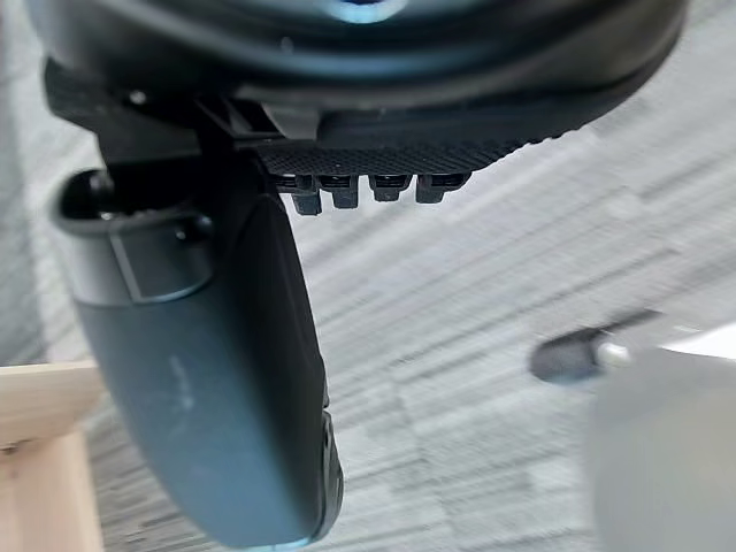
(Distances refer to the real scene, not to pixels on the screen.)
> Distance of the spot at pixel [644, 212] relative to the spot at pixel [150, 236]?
62 centimetres
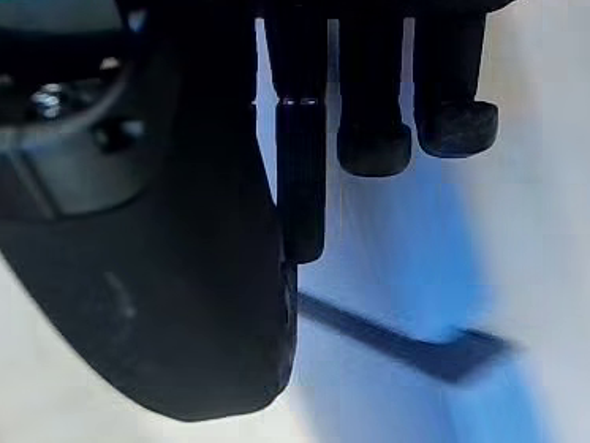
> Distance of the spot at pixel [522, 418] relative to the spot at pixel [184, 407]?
13 centimetres
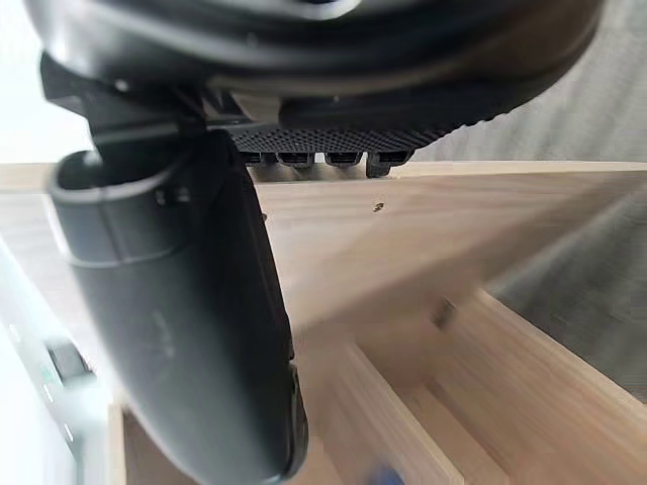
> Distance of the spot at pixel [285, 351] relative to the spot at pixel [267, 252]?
3 centimetres
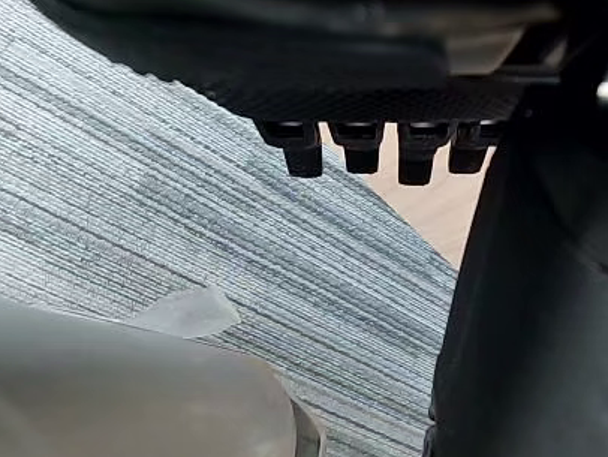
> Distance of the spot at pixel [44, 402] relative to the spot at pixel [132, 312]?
40 centimetres
